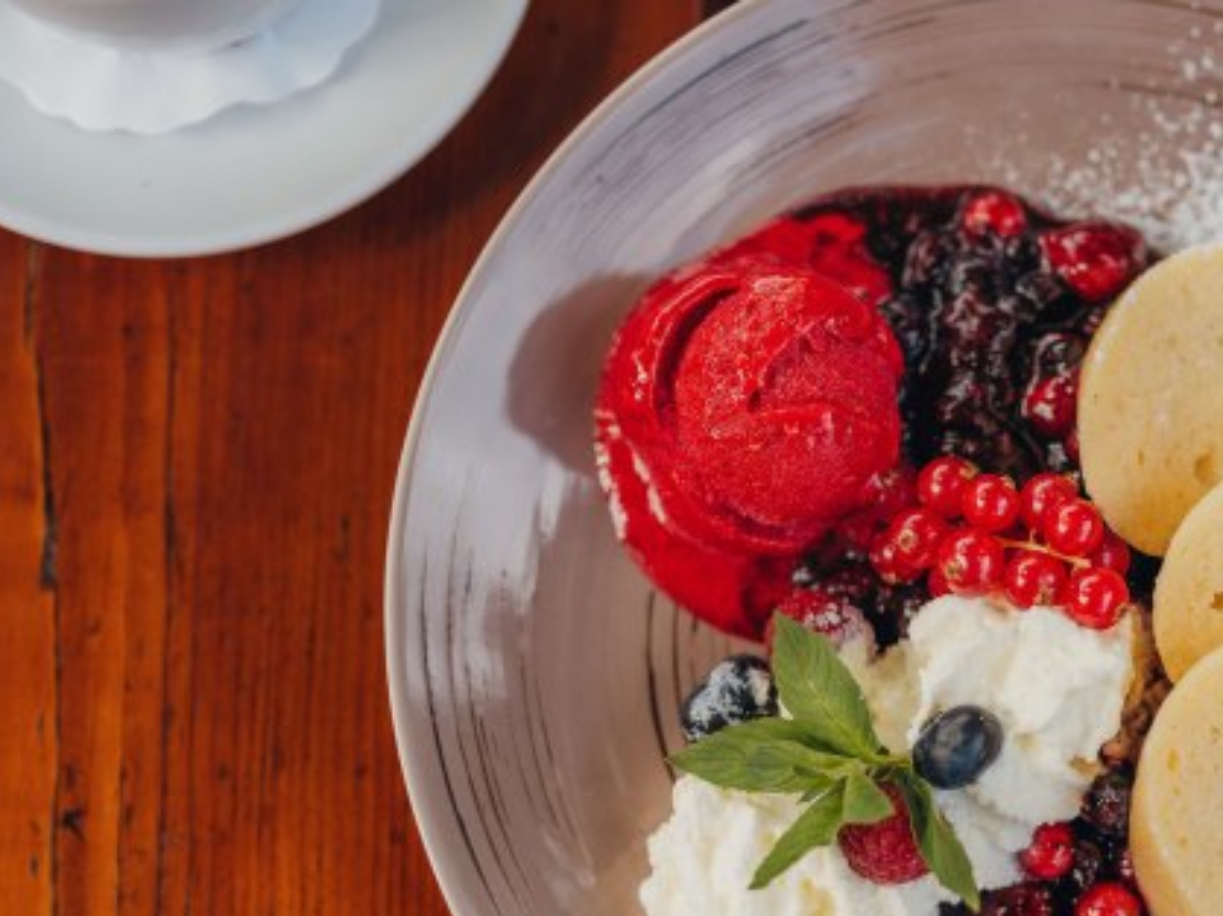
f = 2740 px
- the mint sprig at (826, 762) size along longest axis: 55 millimetres
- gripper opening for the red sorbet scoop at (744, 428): 57 millimetres
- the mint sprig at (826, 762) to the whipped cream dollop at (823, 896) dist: 29 millimetres
